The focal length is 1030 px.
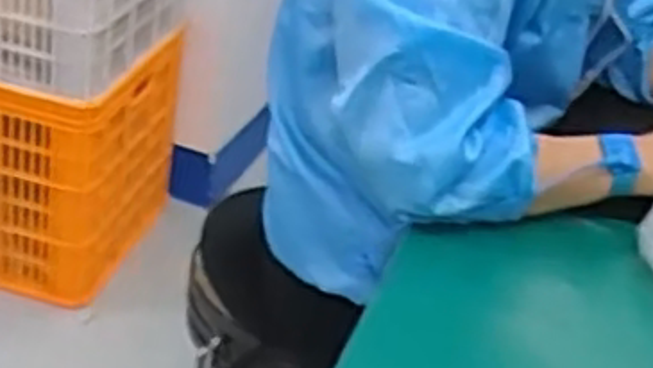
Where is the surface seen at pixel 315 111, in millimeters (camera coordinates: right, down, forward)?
(-10, -63, 904)

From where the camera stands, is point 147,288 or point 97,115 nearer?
point 97,115

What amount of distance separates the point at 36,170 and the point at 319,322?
2.667 ft

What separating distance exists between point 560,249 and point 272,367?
368 mm

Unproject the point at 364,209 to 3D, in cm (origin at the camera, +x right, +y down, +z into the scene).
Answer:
(3.2, 2.2, 88.8)

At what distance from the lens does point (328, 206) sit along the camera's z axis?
3.010 feet

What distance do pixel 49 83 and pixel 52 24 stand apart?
10.1 cm

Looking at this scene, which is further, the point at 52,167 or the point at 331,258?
the point at 52,167

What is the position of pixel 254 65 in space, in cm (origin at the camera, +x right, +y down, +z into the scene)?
(-13.7, -22.8, 197.1)

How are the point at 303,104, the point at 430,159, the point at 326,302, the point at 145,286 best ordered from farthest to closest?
the point at 145,286 > the point at 326,302 > the point at 303,104 > the point at 430,159

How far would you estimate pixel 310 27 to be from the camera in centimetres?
90.3

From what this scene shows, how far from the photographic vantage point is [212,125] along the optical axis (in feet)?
6.737

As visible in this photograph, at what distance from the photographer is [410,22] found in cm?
74.7

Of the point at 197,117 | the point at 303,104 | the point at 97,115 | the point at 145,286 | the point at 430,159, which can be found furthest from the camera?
the point at 145,286

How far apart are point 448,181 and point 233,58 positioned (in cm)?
123.6

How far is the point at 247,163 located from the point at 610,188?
1340 millimetres

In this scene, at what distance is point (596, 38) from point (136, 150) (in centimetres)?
103.9

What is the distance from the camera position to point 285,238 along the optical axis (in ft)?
3.191

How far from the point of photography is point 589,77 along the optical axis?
40.43 inches

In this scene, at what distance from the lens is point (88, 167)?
1674 millimetres

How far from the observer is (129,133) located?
1.799 metres

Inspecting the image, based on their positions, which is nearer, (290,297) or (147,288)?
(290,297)

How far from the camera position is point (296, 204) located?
0.953m
